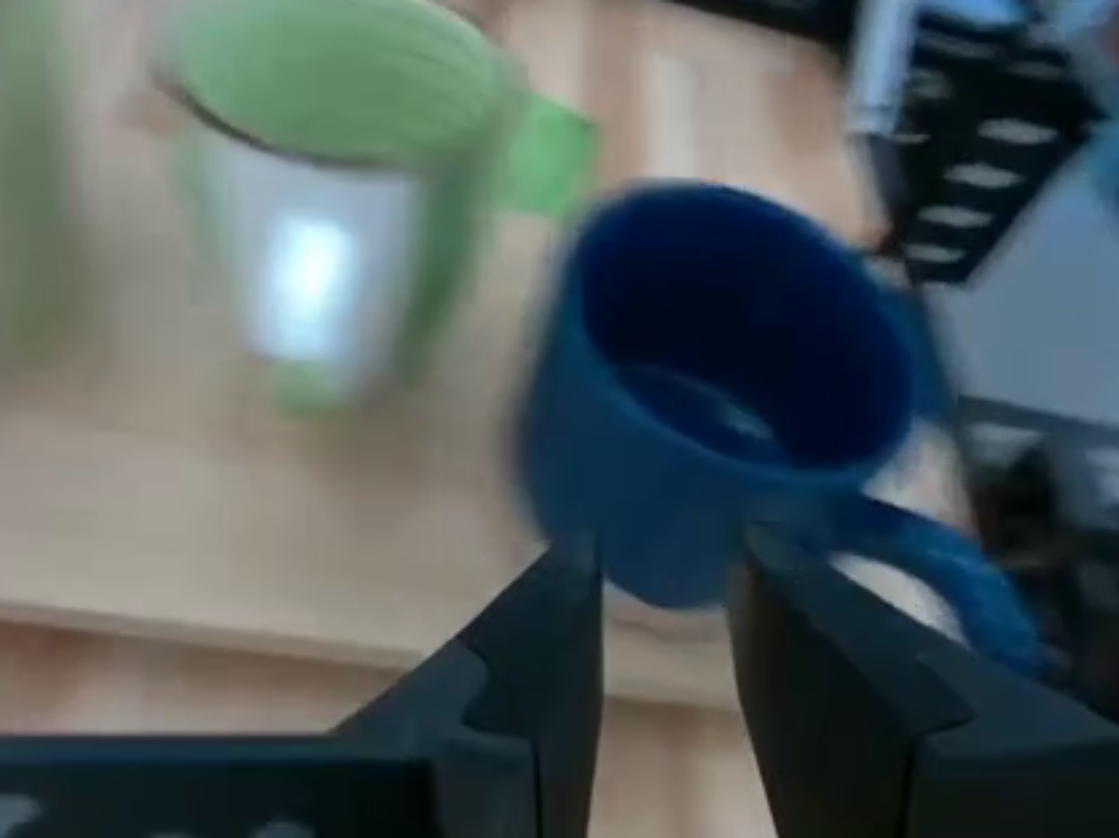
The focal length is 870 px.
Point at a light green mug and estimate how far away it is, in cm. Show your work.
Pixel: (371, 132)
Edge pixels: (223, 270), (464, 16)
Size in pixels = √((464 - 223)² + (270 - 16)²) = 350 px
Real size ≈ 9.8 cm
Distance from the camera = focal length · real size / size in pixels = 870 · 9.8 / 350 = 24.4 cm
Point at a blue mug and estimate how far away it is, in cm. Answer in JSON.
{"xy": [717, 398], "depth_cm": 30.2}
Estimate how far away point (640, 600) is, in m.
0.253
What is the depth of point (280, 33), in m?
0.238
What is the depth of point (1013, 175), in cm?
71.6
